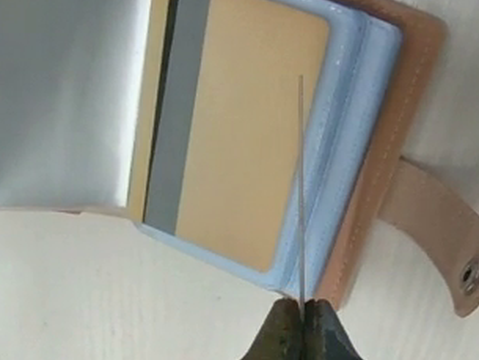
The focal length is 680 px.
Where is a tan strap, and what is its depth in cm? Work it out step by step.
Position in the image: (426, 209)
Endpoints: (420, 248), (471, 208)
Span in pixels = √((471 − 420)² + (248 − 208)²) = 65 px
Physical span ≈ 2.0 cm
Distance = focal length × physical span ÷ span in pixels = 680 × 2.0 ÷ 65 = 20.9 cm
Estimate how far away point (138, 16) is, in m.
0.204
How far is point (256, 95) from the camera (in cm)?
19.8
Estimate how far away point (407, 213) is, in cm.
20.7
